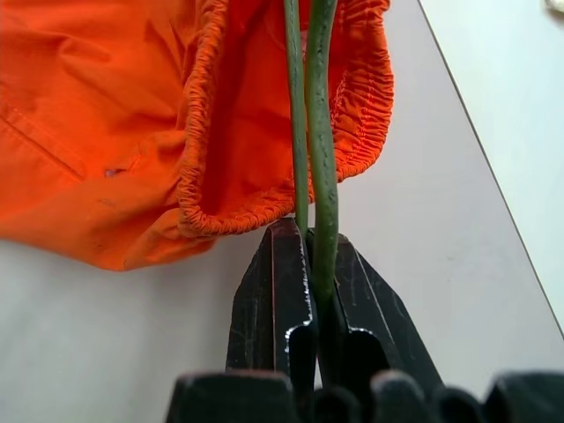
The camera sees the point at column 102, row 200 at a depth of 13.2 cm.
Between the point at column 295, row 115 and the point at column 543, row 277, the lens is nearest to the point at column 295, row 115.
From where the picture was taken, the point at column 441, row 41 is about 28.6 cm away.
